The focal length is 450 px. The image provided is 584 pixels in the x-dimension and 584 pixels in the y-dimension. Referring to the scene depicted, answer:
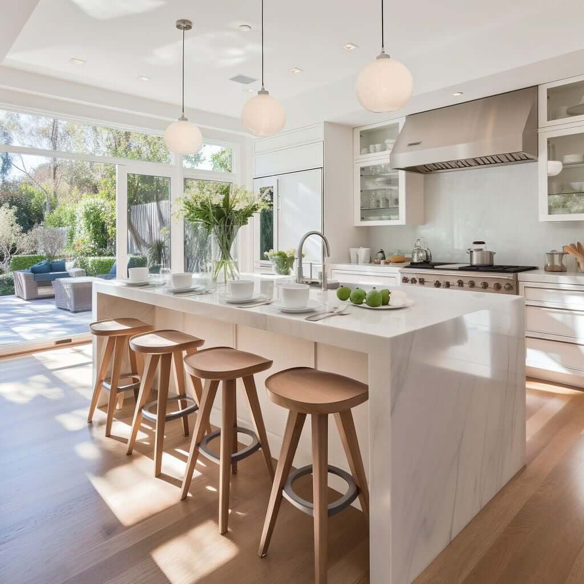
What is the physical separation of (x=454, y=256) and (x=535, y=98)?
1610mm

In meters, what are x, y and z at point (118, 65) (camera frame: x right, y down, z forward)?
(-1.54, -2.01, 4.04)

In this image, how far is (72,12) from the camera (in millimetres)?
3090

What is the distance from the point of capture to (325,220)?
4.99 metres

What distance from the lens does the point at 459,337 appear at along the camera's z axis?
1.74 m

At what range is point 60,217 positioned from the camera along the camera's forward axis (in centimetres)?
473

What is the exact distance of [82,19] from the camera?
3.18 m

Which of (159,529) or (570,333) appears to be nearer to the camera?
(159,529)

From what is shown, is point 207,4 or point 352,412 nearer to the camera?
point 352,412

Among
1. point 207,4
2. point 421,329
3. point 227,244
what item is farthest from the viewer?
point 207,4

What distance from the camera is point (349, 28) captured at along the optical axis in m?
3.39

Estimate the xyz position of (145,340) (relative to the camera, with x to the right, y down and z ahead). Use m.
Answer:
(-0.78, 0.26, 2.42)

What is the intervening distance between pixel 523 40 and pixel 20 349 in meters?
5.23

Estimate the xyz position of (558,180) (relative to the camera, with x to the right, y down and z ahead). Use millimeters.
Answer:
(2168, -907, 3699)

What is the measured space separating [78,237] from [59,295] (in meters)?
0.65

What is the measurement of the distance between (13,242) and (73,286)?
739mm

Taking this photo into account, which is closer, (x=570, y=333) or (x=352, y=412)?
(x=352, y=412)

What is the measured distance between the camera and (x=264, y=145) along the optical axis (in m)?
5.66

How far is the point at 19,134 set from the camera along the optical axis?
4426mm

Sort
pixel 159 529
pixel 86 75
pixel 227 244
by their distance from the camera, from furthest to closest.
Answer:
pixel 86 75 → pixel 227 244 → pixel 159 529

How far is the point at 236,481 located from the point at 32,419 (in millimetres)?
1615

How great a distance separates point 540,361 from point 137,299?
3.12 metres

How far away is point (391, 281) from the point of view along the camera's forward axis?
4.57 metres
